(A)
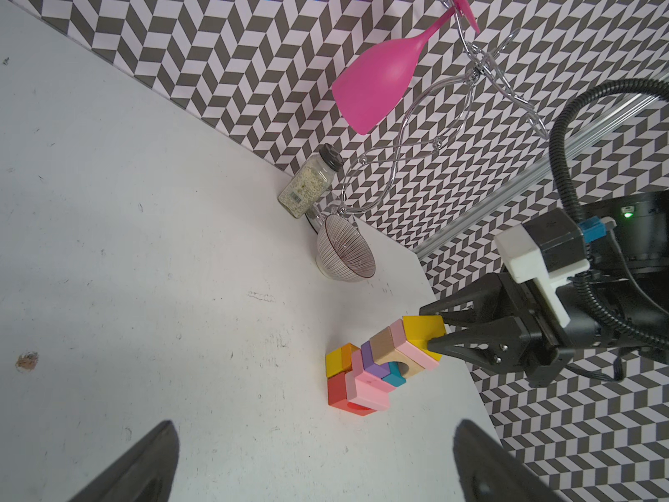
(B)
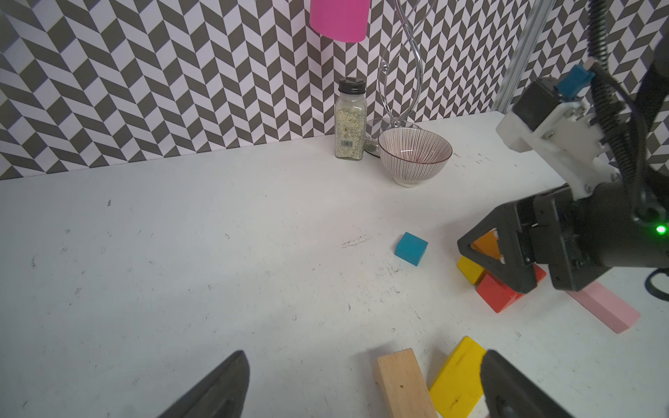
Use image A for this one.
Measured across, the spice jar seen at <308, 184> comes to 51 mm.
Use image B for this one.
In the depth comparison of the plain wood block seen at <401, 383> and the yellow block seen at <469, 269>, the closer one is the plain wood block.
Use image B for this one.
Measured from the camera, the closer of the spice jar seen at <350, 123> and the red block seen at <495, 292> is the red block.
